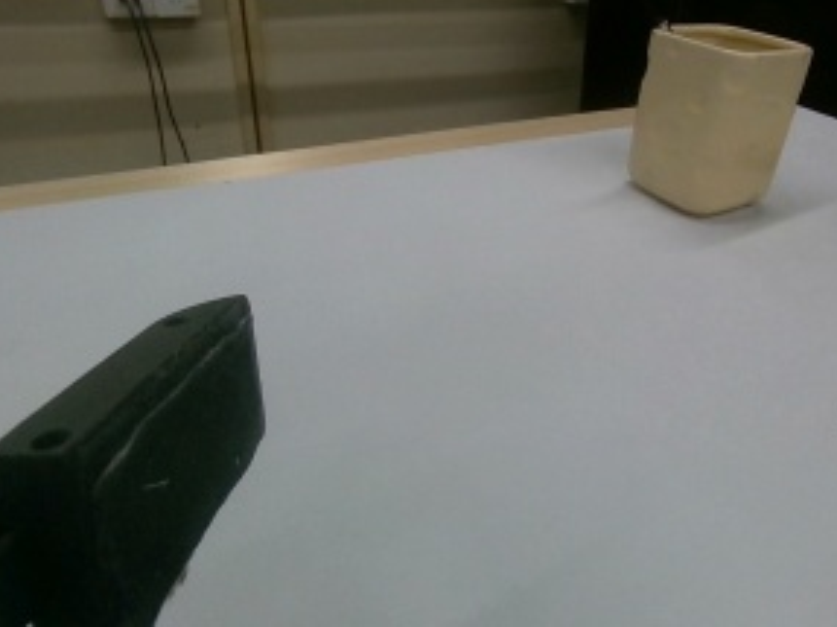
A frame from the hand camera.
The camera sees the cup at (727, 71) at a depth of 0.372 m.
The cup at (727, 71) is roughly 0.096 m across.
